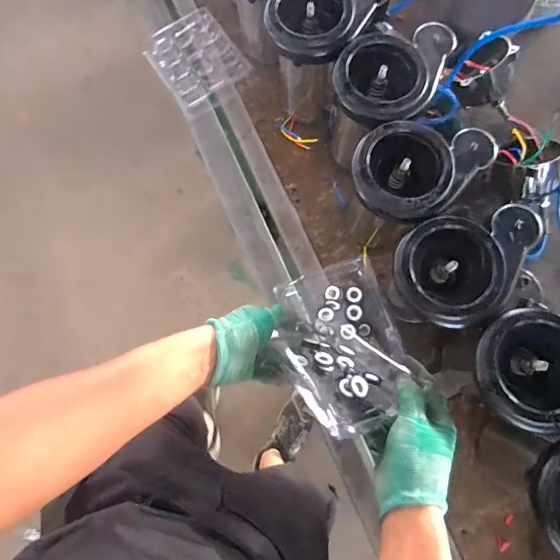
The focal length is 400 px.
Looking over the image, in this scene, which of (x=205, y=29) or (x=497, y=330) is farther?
(x=205, y=29)

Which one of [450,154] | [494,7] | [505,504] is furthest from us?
[494,7]

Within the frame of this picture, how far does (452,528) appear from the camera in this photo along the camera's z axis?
0.539 m

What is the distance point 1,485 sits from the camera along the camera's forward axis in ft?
1.038

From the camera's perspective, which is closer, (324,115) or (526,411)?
(526,411)

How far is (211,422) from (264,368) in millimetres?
806

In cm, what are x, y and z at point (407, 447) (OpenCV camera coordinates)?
(12.1, 15.8, 38.5)

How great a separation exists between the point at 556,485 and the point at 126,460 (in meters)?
0.506

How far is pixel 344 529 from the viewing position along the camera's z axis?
814 mm

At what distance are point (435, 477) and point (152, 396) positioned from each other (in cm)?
27.8

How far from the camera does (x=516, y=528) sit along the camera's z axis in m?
0.527

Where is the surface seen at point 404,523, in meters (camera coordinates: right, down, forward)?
(0.113, 0.219, 0.372)

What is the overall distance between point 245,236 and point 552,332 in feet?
1.419

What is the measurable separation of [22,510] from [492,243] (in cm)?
48.4

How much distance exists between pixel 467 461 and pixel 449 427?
184 millimetres

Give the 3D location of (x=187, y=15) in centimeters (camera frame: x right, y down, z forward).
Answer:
(-16.2, -46.4, 69.4)

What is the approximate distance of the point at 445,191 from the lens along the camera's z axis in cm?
43.9

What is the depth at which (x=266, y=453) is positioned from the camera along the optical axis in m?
1.215

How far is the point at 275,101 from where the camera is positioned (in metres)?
0.755

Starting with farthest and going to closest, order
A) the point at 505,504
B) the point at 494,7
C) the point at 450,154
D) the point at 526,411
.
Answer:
the point at 494,7, the point at 505,504, the point at 450,154, the point at 526,411

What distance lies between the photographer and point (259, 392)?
137.6 centimetres

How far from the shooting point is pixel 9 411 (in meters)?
0.335

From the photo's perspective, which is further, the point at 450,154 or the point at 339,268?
the point at 339,268
